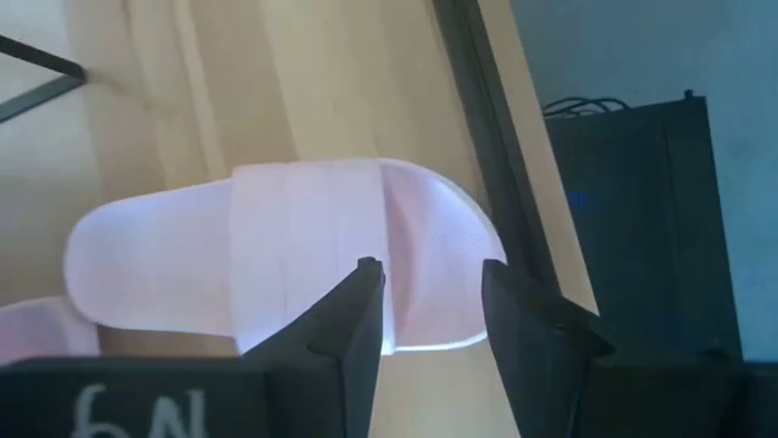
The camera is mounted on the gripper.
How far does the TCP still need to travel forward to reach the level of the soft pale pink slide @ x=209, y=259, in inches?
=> 4.2 in
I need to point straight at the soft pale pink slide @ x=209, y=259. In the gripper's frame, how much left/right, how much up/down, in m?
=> left by 0.111 m, down by 0.045 m
